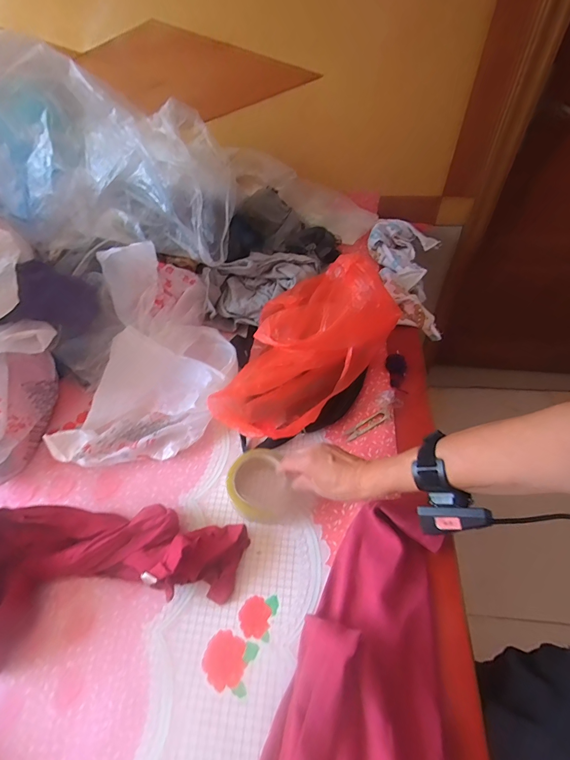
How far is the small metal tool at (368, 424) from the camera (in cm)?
64.1
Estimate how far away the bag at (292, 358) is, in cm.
65.5
